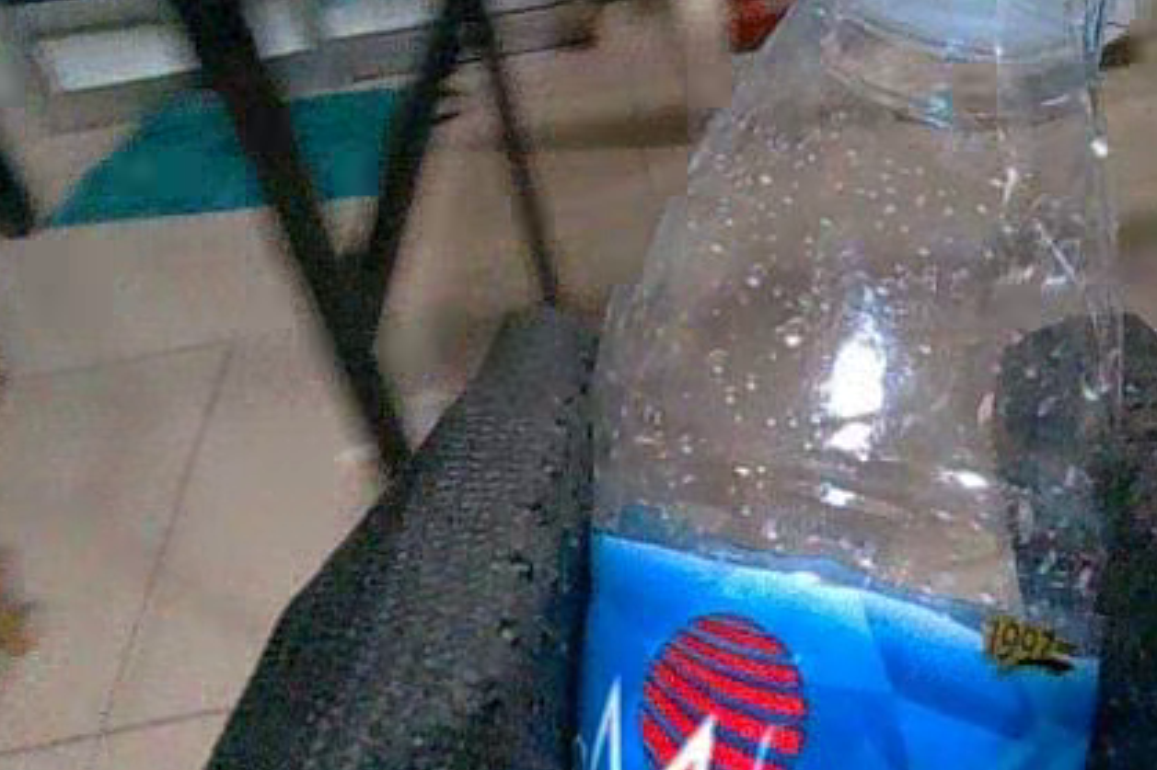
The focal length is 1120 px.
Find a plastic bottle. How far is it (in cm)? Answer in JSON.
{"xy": [857, 373], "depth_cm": 7.1}
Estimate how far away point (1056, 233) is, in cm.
7.8
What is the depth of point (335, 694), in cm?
5.7
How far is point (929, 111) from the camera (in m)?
0.078
